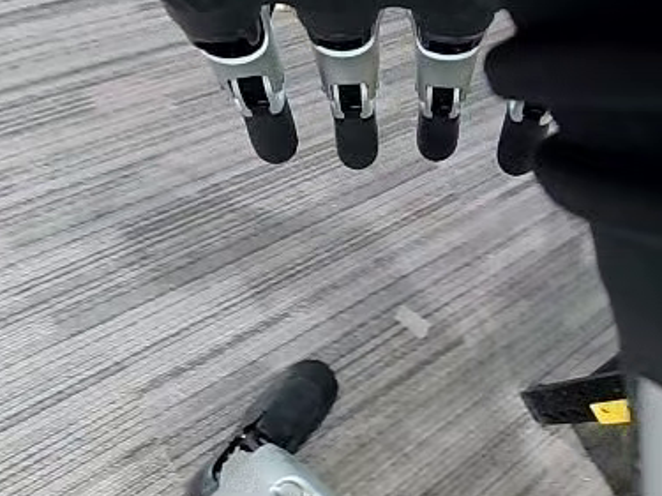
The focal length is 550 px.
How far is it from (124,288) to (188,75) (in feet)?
0.903

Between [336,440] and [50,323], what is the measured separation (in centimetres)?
30.7

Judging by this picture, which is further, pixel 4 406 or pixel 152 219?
pixel 152 219

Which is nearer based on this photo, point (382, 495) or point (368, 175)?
point (382, 495)

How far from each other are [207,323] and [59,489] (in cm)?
19.7

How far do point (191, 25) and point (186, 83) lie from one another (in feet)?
2.024

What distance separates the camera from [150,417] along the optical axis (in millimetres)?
556

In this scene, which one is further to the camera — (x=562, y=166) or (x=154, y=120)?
(x=154, y=120)

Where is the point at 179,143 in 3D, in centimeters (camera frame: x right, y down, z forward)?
(-17.2, -11.9, 66.3)

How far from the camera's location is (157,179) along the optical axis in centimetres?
64.2

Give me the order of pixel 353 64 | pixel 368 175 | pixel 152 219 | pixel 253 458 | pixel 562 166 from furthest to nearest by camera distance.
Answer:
pixel 368 175 → pixel 152 219 → pixel 253 458 → pixel 353 64 → pixel 562 166

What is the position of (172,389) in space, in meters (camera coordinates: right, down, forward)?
(-0.158, 0.143, 0.567)

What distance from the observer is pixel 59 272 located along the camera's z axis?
58.8cm

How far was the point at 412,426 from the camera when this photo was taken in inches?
23.55

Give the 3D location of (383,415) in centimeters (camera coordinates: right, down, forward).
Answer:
(5.9, 18.5, 59.6)

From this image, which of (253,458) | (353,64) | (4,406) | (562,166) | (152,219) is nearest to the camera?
(562,166)

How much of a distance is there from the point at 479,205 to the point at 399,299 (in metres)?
0.183

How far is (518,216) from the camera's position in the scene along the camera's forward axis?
736 millimetres

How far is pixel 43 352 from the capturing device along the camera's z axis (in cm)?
56.1

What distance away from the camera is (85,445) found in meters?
0.540

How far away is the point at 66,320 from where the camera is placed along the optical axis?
574mm

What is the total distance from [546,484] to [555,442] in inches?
1.98

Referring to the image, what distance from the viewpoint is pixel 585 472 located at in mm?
622
